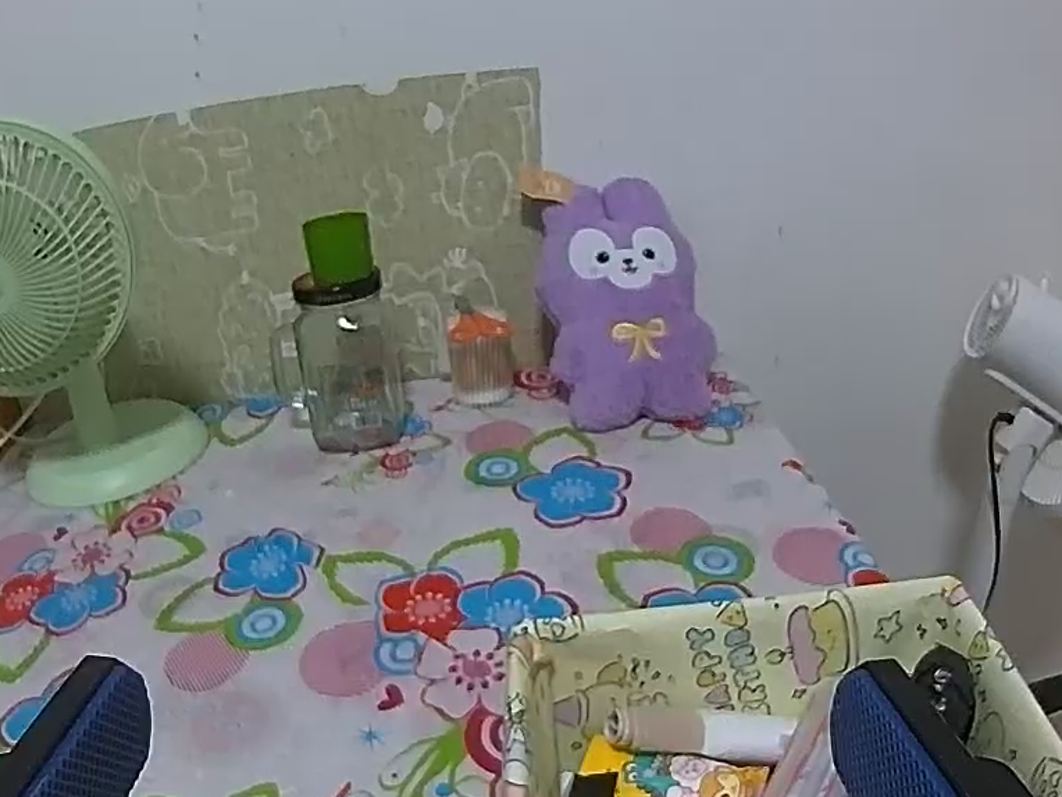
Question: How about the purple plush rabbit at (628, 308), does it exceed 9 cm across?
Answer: Yep

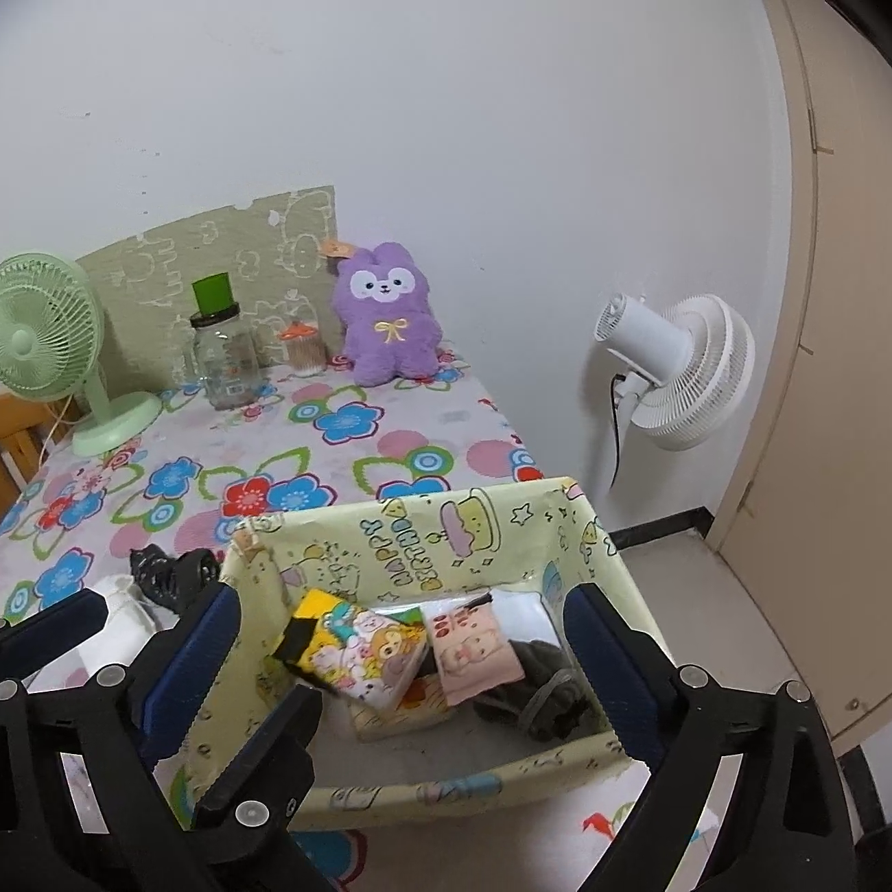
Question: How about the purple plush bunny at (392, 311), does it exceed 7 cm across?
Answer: Yep

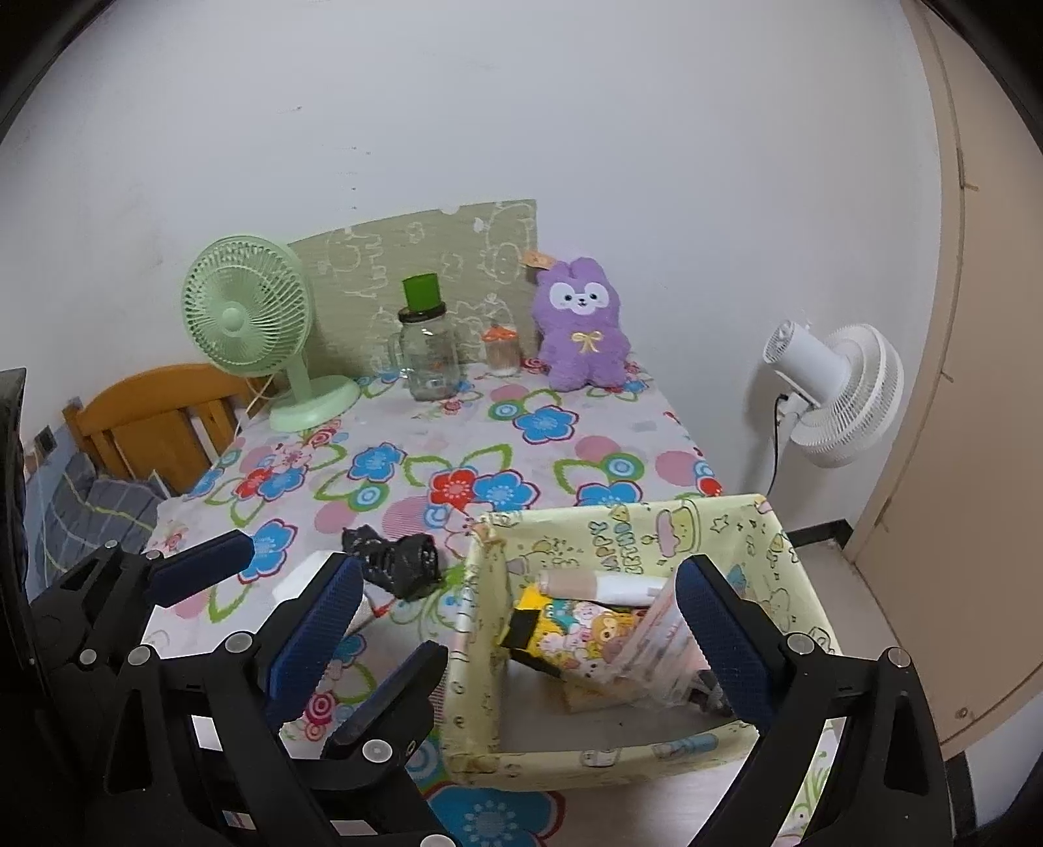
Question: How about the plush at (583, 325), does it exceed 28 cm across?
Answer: Nope

